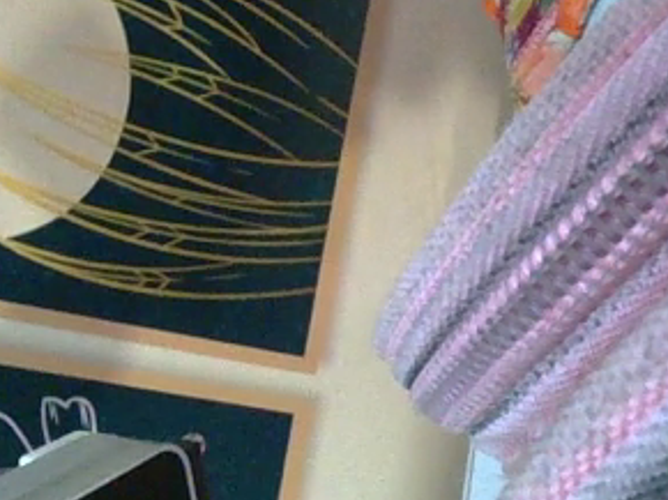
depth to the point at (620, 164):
78 mm
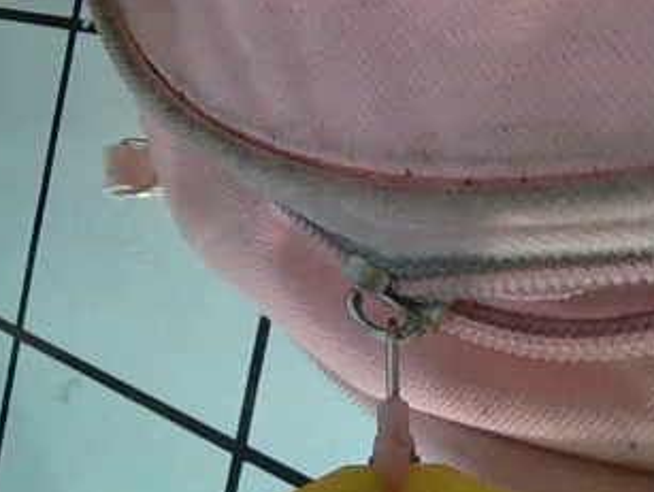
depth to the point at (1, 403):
281 mm
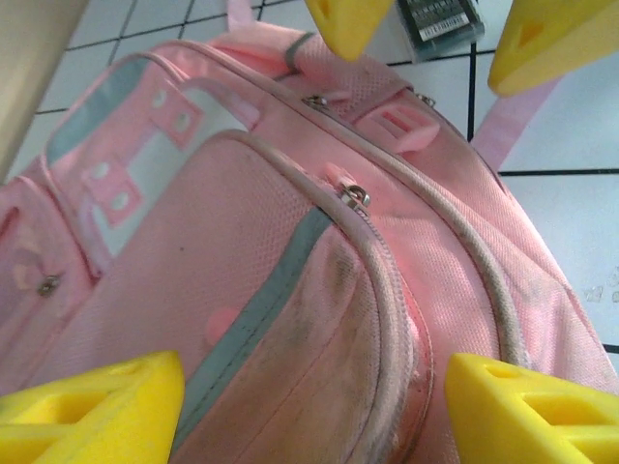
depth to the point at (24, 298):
233 mm
